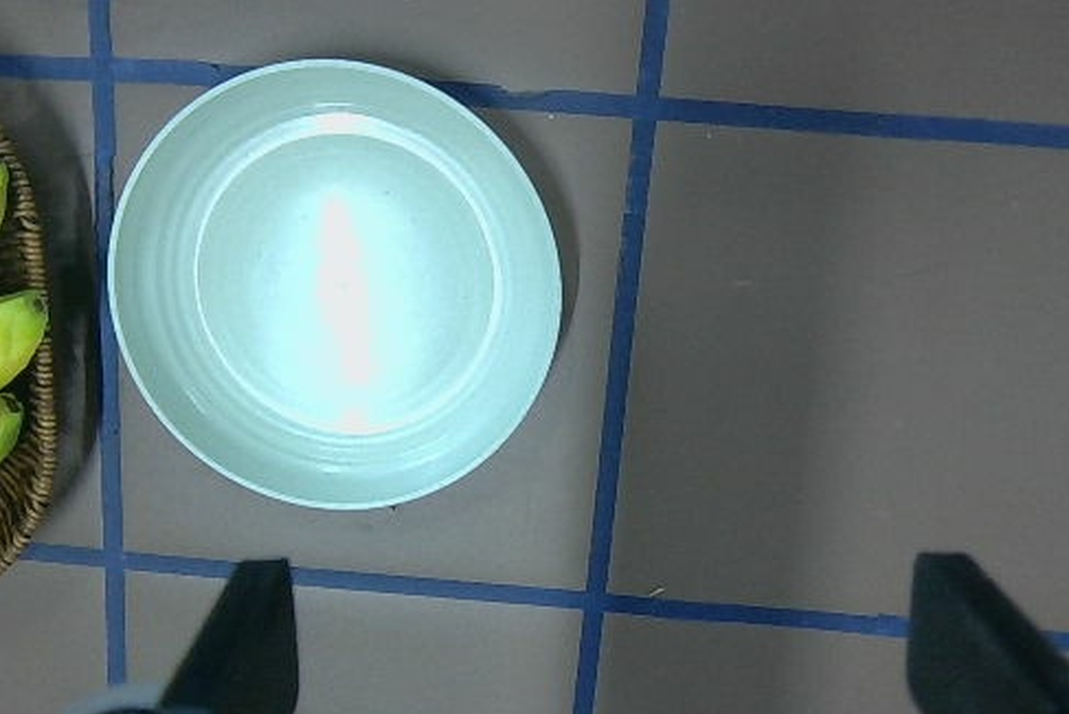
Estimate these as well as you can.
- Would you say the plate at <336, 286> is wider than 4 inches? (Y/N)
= Y.
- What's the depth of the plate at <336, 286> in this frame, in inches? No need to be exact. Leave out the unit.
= 18
